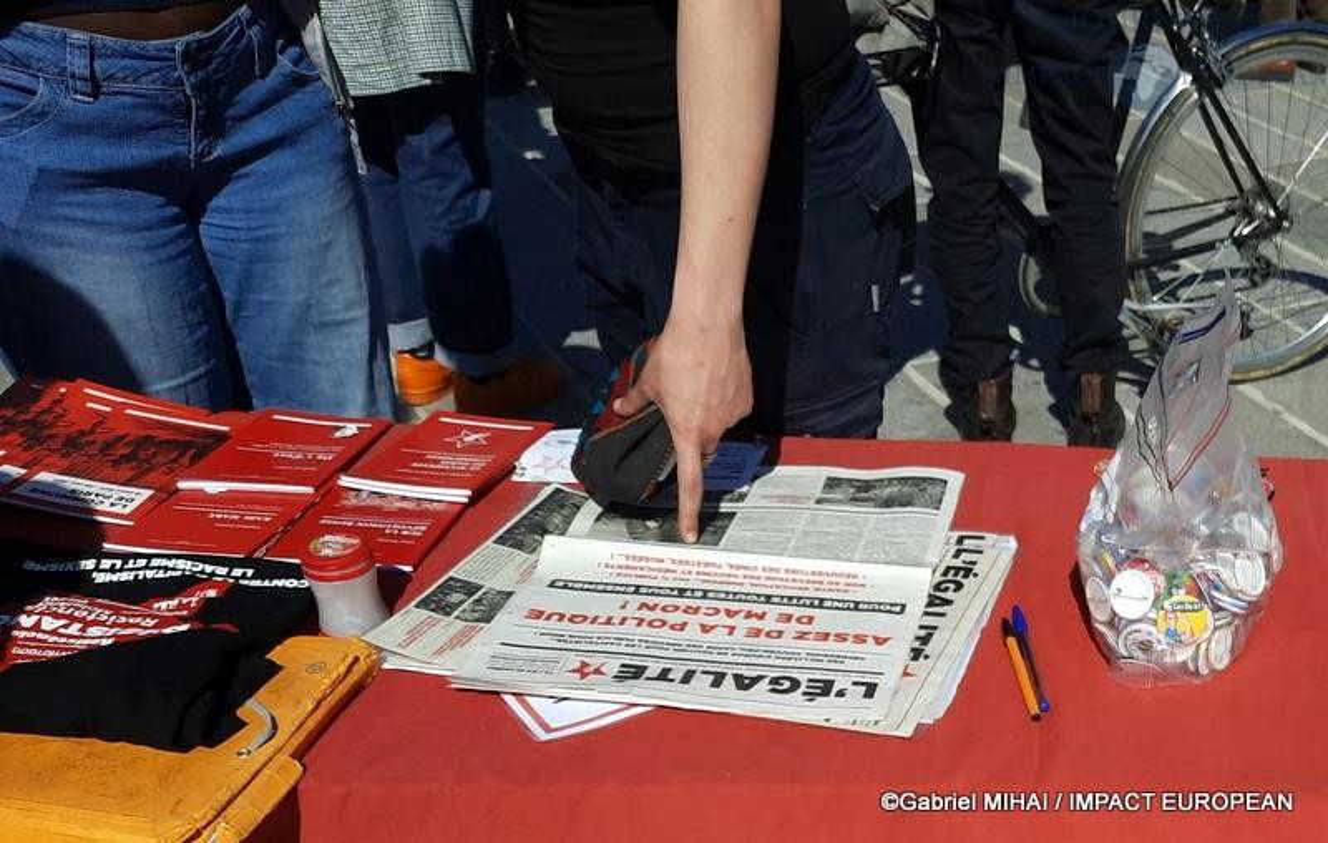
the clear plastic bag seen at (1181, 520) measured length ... 0.29 m.
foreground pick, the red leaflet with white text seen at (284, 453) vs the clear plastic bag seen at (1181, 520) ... The clear plastic bag.
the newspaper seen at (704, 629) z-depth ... 1.75 m.
